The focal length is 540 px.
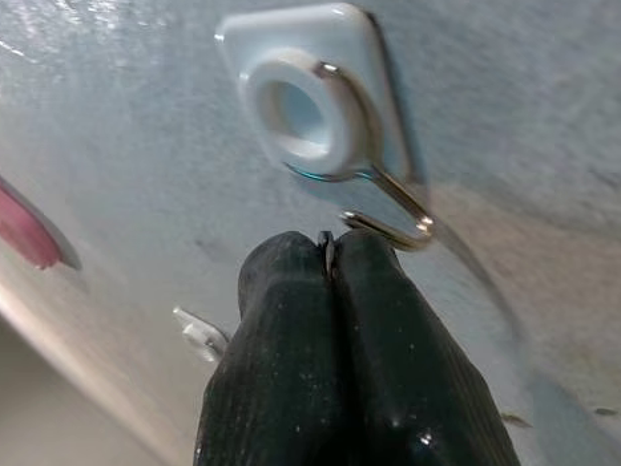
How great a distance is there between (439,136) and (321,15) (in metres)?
0.031

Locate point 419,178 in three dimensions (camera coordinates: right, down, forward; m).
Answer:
(0.023, -0.011, 0.114)

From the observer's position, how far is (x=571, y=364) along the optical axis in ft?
0.408

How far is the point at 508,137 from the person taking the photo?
0.092m

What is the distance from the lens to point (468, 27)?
3.28 inches

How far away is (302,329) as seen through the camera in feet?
0.221

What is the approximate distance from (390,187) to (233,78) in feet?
0.156

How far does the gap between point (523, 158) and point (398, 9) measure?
33 millimetres

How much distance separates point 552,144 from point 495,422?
0.155ft

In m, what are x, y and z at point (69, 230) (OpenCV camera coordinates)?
(-0.159, -0.002, 0.349)

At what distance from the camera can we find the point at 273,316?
70 mm

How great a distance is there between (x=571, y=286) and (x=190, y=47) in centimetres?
10.1

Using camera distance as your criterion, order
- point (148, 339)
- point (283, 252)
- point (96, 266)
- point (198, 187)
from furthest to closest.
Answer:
point (148, 339) > point (96, 266) > point (198, 187) > point (283, 252)

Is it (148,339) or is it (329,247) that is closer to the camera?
(329,247)

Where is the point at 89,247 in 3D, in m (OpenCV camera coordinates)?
(-0.145, 0.009, 0.349)

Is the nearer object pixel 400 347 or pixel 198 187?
pixel 400 347

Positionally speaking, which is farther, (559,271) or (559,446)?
(559,446)

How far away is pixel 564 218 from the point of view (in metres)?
0.096

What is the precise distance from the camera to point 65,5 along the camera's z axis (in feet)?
0.507

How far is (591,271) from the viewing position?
0.332 feet

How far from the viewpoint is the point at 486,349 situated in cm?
14.3

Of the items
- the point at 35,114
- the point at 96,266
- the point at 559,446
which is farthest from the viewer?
the point at 96,266
